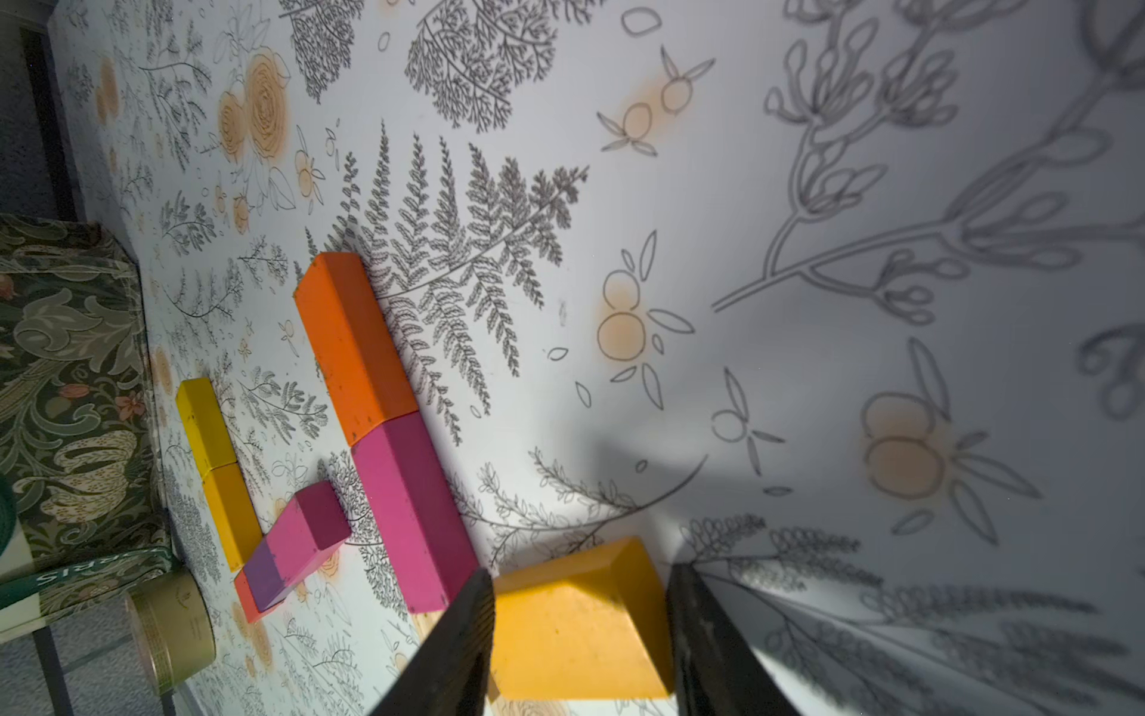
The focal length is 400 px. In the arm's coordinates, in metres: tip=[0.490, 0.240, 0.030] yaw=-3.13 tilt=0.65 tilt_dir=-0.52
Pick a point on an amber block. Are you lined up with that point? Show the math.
Amber block: pixel (576, 632)
Where the gripper would land if lowered straight down: (580, 589)
Offset right in the image ~ -0.001 m
Offset up in the image ~ -0.012 m
Image right, in the arm's axes = (cos(yaw), sin(yaw)) = (cos(-3.13), sin(-3.13)) = (-1.000, -0.012)
Image up, in the arm's axes = (-sin(yaw), cos(yaw)) = (0.012, -1.000)
Move = offset right * image right + offset up * image up = -0.001 * (-1.000, -0.012) + (-0.012) * (0.012, -1.000) = (0.001, 0.012) m
Goal = tip + move = (0.490, 0.240) + (0.001, 0.012) = (0.491, 0.252) m
Distance to move = sqrt(0.001**2 + 0.012**2) = 0.012 m
Lined up (within 0.02 m)? 0.012 < 0.02, so yes
